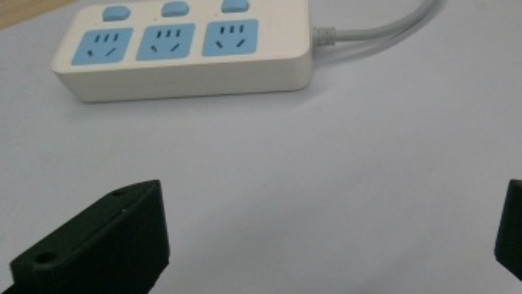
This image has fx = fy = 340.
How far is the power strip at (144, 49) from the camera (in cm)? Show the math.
Physical span ~ 16.5 cm
Opposite edges: (54, 55), (310, 40)
Span in the image = sqrt((310 - 54)**2 + (55 - 40)**2) = 256 px
Depth = focal length * physical span / span in the image = 340 * 16.5 / 256 = 21.9 cm
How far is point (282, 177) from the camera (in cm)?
19.5
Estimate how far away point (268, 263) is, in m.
0.171
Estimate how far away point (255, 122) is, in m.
0.215
